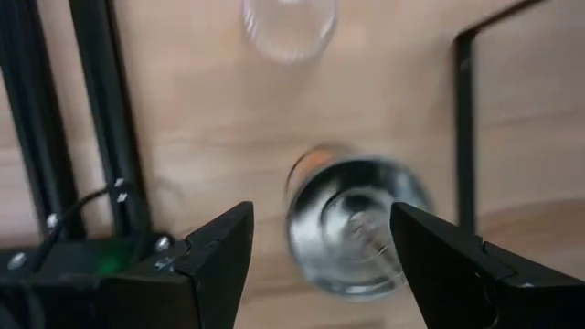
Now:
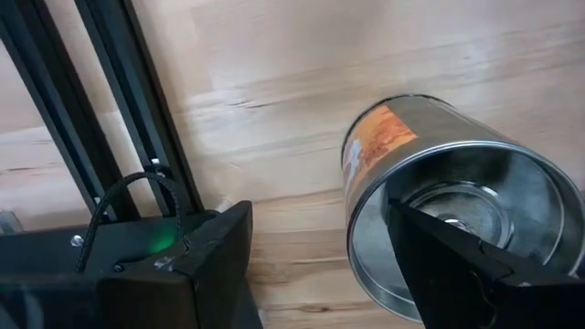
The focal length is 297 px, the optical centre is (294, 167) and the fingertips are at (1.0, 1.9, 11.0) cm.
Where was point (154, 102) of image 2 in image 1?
[127, 134]
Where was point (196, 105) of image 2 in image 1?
[163, 141]
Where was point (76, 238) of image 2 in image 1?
[15, 260]
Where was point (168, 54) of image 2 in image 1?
[147, 100]
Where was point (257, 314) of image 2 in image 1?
out of view
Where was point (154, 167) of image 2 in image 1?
[118, 187]
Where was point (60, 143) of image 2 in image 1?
[29, 164]
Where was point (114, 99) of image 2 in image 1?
[93, 127]
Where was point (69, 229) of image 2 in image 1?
[11, 250]
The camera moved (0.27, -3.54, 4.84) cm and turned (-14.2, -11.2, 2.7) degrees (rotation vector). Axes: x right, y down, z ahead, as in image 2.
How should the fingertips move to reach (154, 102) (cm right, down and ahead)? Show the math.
Same point in image 1: (127, 134)
Lens distortion: small
With the camera's turn undone = (127, 134) rotated by (14.2, 11.2, -2.7) degrees = (187, 69)
Shift in x = 187 - 154 = 33 px
Pixels from centre = 187 - 294 = -107 px
Depth = (focal length · move right - pixels from centre · move ahead) / shift = (297 · 0.27 - (-107) · 4.84) / 33 = (80.19 - (-517.88)) / 33 = 598.07 / 33 = 18.1 cm
Right of the camera = (x - centre x) · depth / focal length = (154 - 294) · 18.1 / 297 = -8.5 cm
Down from the camera = (y - centre y) · depth / focal length = (102 - 167) · 18.1 / 297 = -4.0 cm
From the fingertips = (right, down, depth) - fingertips = (-8.5, -4.0, 18.1) - (1.0, 1.9, 11.0) = (-9.5, -5.9, 7.1) cm
Between the fingers? no
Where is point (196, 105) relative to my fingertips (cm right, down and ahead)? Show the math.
Same point in image 1: (163, 141)
Lens distortion: small
With the camera's turn undone = (163, 141) rotated by (14.2, 11.2, -2.7) degrees = (220, 73)
Shift in y = 73 - 105 = -32 px
Pixels from centre = 73 - 167 = -94 px
Depth = (focal length · move down - pixels from centre · move ahead) / shift = (297 · (-3.54) - (-94) · 4.84) / (-32) = (-1051.38 - (-454.96)) / (-32) = -596.42 / (-32) = 18.6 cm
Right of the camera = (x - centre x) · depth / focal length = (196 - 294) · 18.6 / 297 = -6.1 cm
Down from the camera = (y - centre y) · depth / focal length = (105 - 167) · 18.6 / 297 = -3.9 cm
From the fingertips = (right, down, depth) - fingertips = (-6.1, -3.9, 18.6) - (1.0, 1.9, 11.0) = (-7.1, -5.8, 7.6) cm
Between the fingers? no
